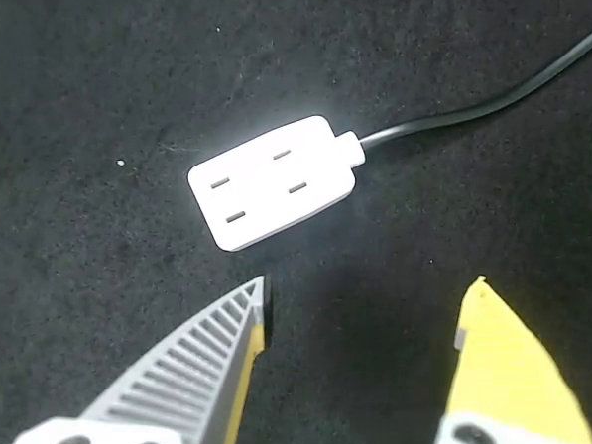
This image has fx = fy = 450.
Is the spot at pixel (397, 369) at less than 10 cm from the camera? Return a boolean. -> false
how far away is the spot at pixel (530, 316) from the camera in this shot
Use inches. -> Estimated at 6.3 in.
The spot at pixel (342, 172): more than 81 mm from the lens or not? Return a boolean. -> true
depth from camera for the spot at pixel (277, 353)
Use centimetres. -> Somewhere near 15.8 cm.
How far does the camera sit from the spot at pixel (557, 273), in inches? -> Close to 6.3 in.
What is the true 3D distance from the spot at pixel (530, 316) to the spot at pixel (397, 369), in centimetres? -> Straight line: 5.0 cm.
